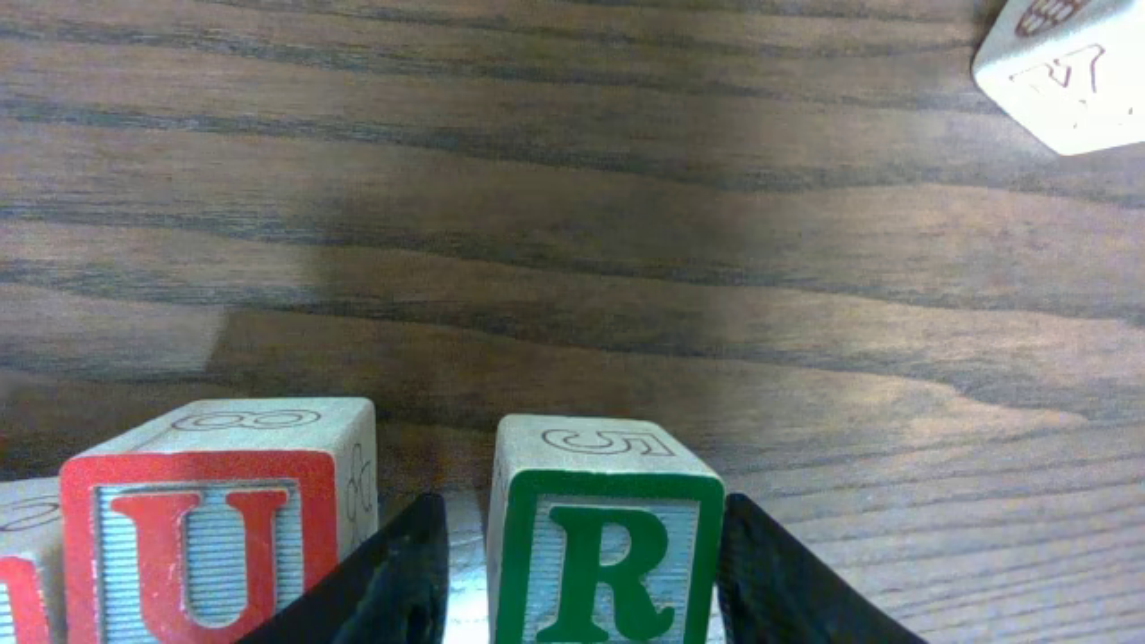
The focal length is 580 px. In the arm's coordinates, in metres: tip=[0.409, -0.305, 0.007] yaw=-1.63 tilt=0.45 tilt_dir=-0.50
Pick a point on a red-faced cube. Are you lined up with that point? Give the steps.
Red-faced cube: pixel (29, 498)
Going straight down, the gripper lands at: (570, 528)
Gap right in the image ≈ -0.078 m
Gap up in the image ≈ 0.008 m
Image right, in the arm's axes = (cos(yaw), sin(yaw)) = (cos(-1.63), sin(-1.63)) = (-0.059, -0.998)
Image up, in the arm's axes = (-sin(yaw), cos(yaw)) = (0.998, -0.059)
Move = gap right * image right + gap up * image up = -0.078 * (-0.059, -0.998) + 0.008 * (0.998, -0.059) = (0.013, 0.077) m
Target = tip + move = (0.409, -0.305) + (0.013, 0.077) = (0.422, -0.228) m
Length of the move = sqrt(0.013^2 + 0.077^2) = 0.078 m
Lined up (within 0.02 m)? 0.078 >= 0.02, so no
